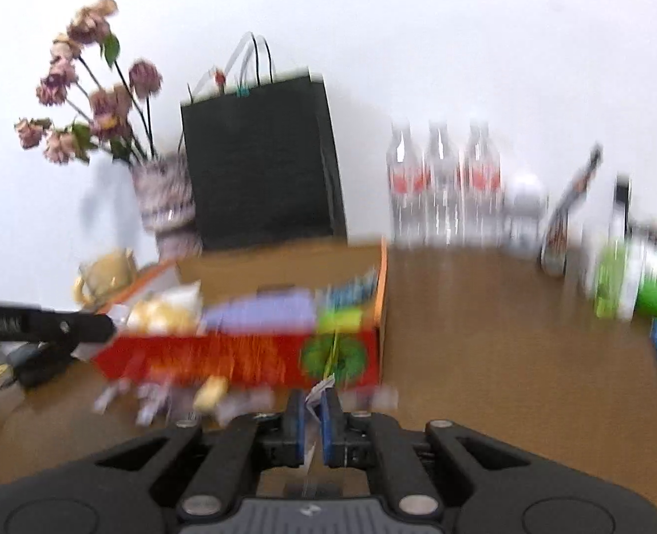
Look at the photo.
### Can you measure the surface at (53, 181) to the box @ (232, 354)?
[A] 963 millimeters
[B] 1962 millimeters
A

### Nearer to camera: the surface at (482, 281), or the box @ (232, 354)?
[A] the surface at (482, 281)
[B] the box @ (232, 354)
B

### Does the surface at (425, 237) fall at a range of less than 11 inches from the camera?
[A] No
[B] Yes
A

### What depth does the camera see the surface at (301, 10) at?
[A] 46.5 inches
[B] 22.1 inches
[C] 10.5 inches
B

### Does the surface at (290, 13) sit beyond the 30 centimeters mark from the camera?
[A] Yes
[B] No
A

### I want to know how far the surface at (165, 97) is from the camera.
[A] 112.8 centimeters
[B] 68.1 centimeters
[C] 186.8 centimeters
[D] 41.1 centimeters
B

